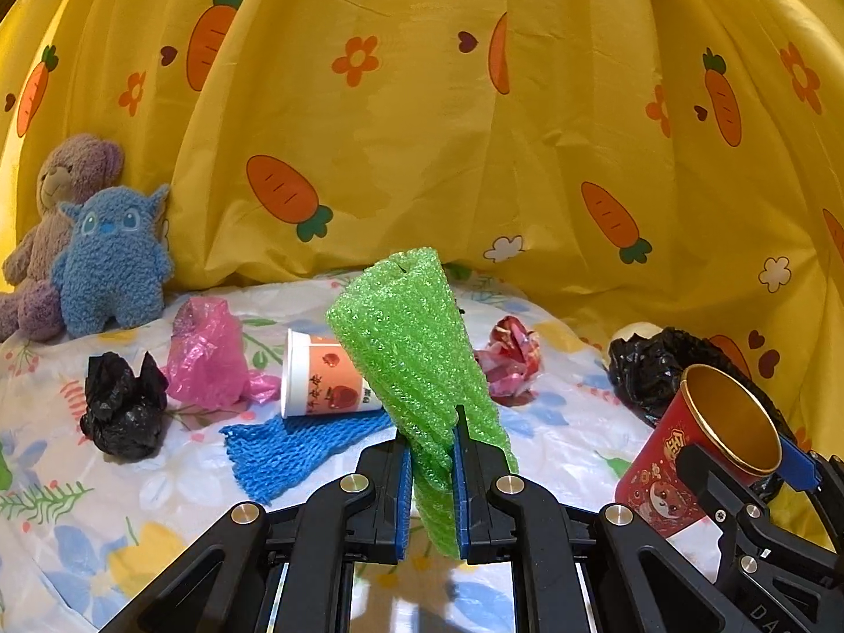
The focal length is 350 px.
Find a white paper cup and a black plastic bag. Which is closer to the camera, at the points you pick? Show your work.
White paper cup: pixel (321, 381), depth ≈ 24.9 cm
Black plastic bag: pixel (131, 399), depth ≈ 19.0 cm
Compare the depths: 19.0 < 24.9
Answer: black plastic bag
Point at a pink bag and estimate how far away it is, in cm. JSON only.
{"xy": [208, 372], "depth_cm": 23.5}
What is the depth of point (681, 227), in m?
0.473
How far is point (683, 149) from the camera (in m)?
0.441
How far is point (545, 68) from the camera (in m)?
0.450
